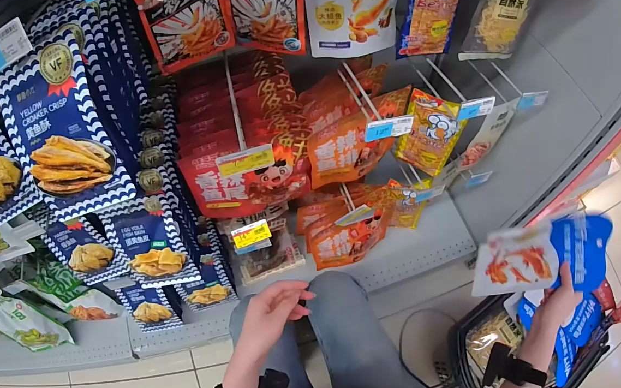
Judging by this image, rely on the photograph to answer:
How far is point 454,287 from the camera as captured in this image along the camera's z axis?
3.377 feet

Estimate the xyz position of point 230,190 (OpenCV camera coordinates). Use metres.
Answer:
(-0.156, -0.007, 0.646)

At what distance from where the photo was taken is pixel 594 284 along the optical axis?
360 millimetres

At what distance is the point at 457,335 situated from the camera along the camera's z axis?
65.4 centimetres

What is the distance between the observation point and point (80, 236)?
56.6cm

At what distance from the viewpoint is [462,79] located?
88.4cm

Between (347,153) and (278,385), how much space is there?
1.523 ft

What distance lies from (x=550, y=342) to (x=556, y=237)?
7.43 inches

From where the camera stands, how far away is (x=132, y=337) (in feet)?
3.00

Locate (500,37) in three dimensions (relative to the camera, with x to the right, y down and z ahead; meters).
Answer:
(0.379, -0.326, 0.552)

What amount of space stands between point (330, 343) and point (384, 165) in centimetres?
72.3

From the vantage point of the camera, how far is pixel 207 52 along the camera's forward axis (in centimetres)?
58.4

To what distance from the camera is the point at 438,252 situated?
1030 mm

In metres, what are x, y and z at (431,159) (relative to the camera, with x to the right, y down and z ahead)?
(0.294, -0.084, 0.782)

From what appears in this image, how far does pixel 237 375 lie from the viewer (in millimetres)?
353
